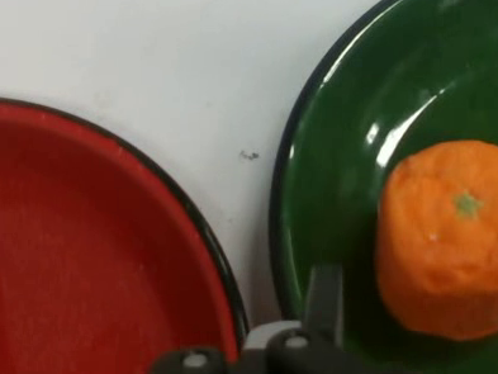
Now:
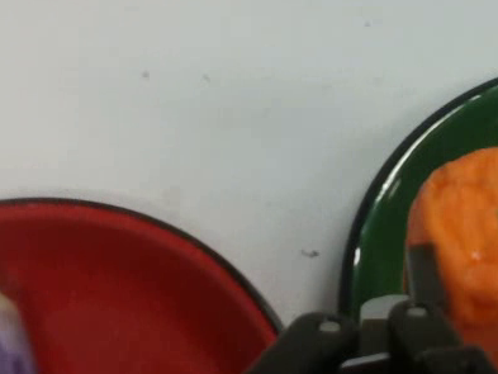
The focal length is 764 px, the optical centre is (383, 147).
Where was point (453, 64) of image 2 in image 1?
out of view
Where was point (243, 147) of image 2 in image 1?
[181, 46]
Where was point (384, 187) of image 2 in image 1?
[322, 80]
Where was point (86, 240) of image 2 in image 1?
[3, 139]
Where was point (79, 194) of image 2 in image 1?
[6, 97]
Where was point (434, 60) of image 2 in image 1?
out of view
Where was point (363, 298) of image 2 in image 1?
[295, 196]
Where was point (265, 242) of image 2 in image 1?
[202, 145]
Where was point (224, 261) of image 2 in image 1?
[147, 159]
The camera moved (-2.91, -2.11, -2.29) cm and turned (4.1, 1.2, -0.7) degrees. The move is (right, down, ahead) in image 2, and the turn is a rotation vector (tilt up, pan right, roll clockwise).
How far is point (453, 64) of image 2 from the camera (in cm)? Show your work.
In image 1: out of view, so can't triangulate
Estimated depth ≈ 37.3 cm
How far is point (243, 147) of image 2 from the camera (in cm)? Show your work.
In image 1: (181, 46)
Lens distortion: small
Corrected for the turn = (181, 46) rotated by (-4.1, -1.2, 0.7) degrees = (166, 98)
Shift in x = 166 - 243 = -77 px
Pixels from centre = 166 - 383 = -217 px
Depth = (focal length * move right - pixels from centre * move ahead) / shift = (764 * (-2.91) - (-217) * (-2.29)) / (-77) = (-2223.24 - 496.93) / (-77) = -2720.17 / (-77) = 35.3 cm
